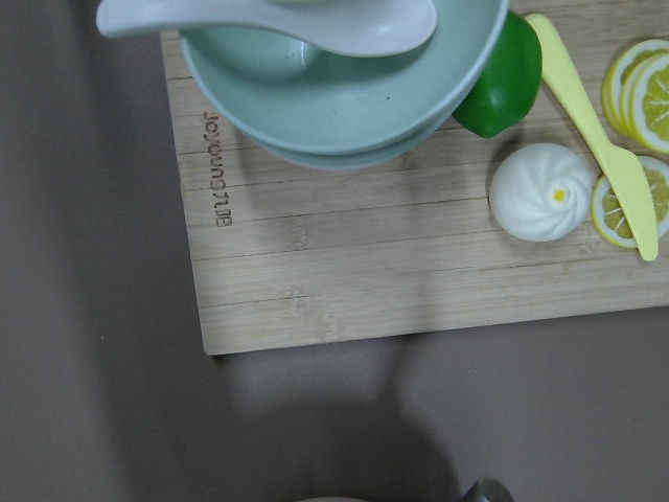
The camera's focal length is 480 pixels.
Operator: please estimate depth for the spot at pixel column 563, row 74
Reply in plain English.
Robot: From where the picture was taken, the spot at pixel column 563, row 74 is about 30.2 cm away.
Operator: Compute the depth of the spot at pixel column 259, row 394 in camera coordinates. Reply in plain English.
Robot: The picture puts the spot at pixel column 259, row 394 at a depth of 33.6 cm.
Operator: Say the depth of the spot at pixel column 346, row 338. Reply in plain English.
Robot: Relative to the camera, the spot at pixel column 346, row 338 sits at a depth of 32.3 cm.
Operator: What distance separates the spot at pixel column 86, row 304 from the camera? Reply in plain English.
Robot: The picture puts the spot at pixel column 86, row 304 at a depth of 32.2 cm.
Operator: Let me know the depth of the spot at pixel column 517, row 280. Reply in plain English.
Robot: The spot at pixel column 517, row 280 lies at roughly 32.4 cm from the camera.
